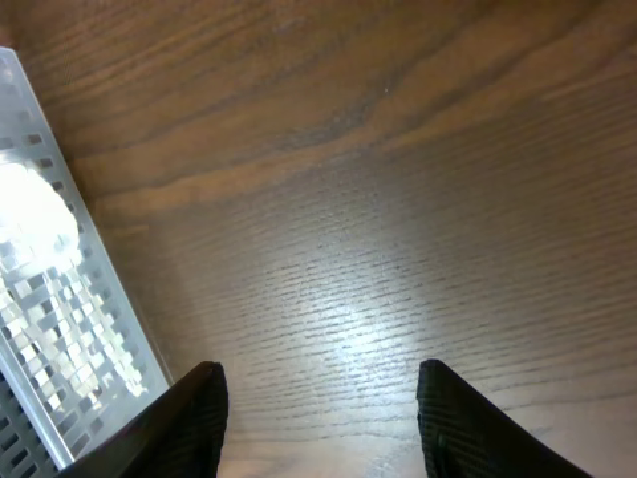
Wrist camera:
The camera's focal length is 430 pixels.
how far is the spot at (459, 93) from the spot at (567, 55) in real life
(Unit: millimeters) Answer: 46
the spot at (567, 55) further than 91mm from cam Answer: Yes.
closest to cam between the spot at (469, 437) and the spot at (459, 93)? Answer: spot at (469, 437)
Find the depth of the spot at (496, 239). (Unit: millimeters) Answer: 217
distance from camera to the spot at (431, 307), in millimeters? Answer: 236
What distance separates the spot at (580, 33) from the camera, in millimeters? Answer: 181
